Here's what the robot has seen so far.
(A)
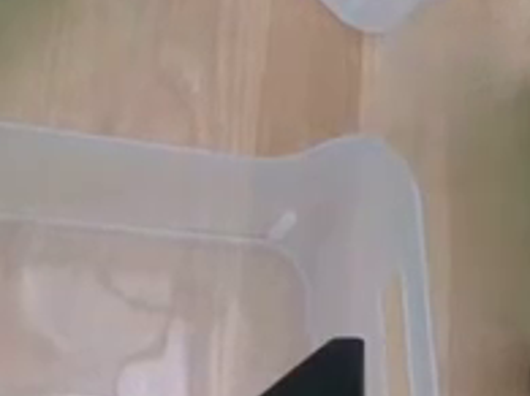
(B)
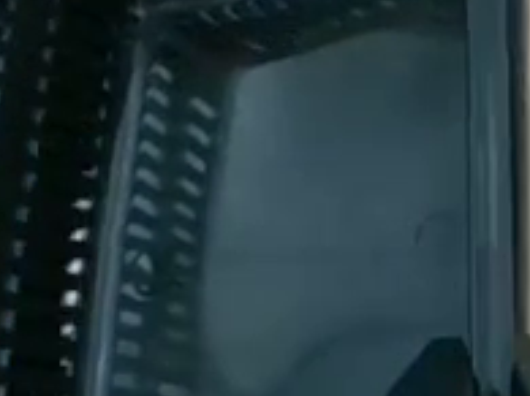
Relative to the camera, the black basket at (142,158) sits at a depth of 19.4cm.
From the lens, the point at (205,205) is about 18.5cm away.
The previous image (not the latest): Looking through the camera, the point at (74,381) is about 31.4cm away.
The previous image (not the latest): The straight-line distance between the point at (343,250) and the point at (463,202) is 7.0cm.
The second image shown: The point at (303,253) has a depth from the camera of 17.1cm.
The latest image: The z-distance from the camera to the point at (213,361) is 17.3cm.
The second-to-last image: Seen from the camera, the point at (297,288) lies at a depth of 35.3cm.
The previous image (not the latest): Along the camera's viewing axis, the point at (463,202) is 39.9cm out.
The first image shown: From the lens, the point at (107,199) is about 33.3cm away.
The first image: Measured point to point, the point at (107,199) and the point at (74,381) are 6.6cm apart.
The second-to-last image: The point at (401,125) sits 40.6cm from the camera.
